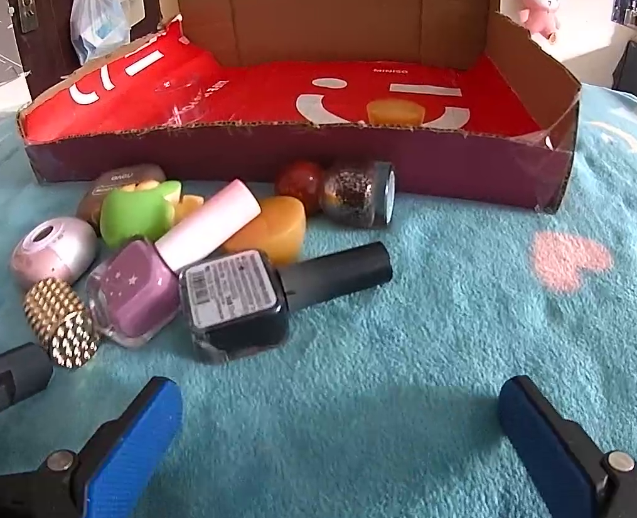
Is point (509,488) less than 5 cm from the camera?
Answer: nope
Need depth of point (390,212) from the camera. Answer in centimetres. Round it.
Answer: about 18 cm
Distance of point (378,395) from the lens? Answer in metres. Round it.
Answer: about 0.11 m
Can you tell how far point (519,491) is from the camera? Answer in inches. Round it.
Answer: about 3 in
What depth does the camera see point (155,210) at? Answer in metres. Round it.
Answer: about 0.15 m
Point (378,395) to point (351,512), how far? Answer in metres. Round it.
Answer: about 0.04 m
